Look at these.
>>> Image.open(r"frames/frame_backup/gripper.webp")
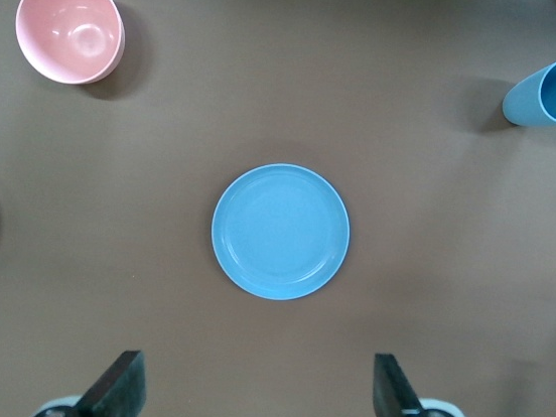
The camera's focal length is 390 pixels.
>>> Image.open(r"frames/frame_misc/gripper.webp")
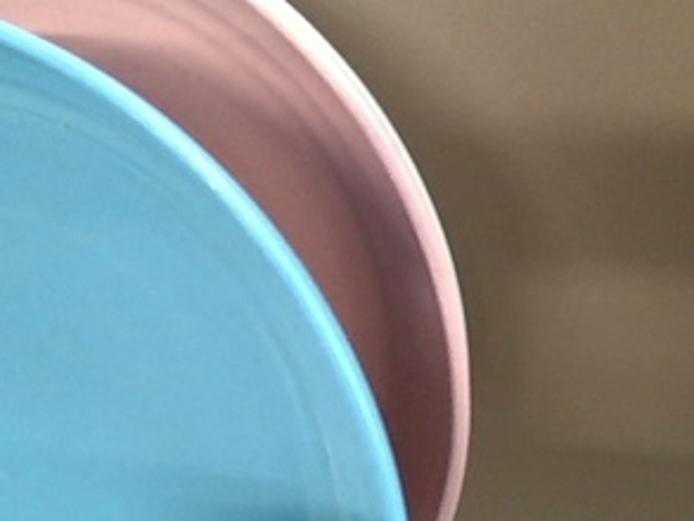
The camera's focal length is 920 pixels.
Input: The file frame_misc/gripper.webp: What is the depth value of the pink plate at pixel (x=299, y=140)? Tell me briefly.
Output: Maybe 0.194 meters.
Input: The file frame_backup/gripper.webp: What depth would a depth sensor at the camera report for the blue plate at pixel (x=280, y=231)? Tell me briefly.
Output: Roughly 0.581 meters.
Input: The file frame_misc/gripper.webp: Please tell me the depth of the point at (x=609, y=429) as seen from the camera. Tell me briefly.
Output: Roughly 0.208 meters from the viewpoint.
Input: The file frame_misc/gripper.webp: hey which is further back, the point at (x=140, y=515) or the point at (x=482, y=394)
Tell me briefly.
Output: The point at (x=482, y=394), it's more distant.
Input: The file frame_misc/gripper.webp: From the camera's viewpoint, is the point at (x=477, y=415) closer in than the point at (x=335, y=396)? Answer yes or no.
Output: no
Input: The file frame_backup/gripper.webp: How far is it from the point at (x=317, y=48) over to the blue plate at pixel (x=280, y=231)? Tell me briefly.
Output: Looks like 0.267 meters.
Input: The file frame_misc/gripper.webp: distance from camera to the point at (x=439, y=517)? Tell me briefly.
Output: 0.191 meters from the camera.
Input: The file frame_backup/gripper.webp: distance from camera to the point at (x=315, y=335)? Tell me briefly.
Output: That's 0.598 meters.
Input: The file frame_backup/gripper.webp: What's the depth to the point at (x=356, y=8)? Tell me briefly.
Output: Roughly 0.553 meters from the viewpoint.
